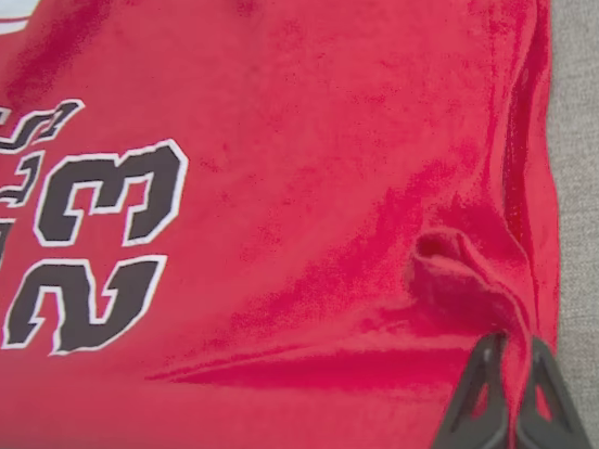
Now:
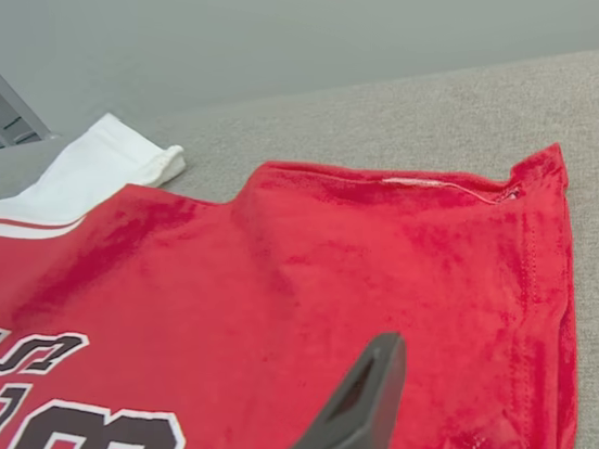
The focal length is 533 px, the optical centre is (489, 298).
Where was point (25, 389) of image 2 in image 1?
[39, 156]
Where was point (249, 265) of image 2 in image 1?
[214, 0]
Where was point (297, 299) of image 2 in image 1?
[264, 12]
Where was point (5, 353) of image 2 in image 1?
[12, 132]
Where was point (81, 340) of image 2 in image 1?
[77, 104]
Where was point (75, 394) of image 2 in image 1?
[84, 148]
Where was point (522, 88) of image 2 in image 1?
out of view
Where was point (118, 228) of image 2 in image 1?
out of view
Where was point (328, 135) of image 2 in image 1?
out of view
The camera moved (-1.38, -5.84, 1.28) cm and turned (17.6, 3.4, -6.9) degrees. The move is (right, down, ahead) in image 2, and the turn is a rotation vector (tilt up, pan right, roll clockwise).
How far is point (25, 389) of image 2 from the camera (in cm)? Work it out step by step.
Same point in image 1: (39, 156)
Lens distortion: too large to triangulate
Depth by eye: about 23.0 cm
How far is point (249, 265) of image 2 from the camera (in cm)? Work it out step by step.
Same point in image 1: (214, 0)
Lens distortion: too large to triangulate
Depth by eye: about 25.4 cm
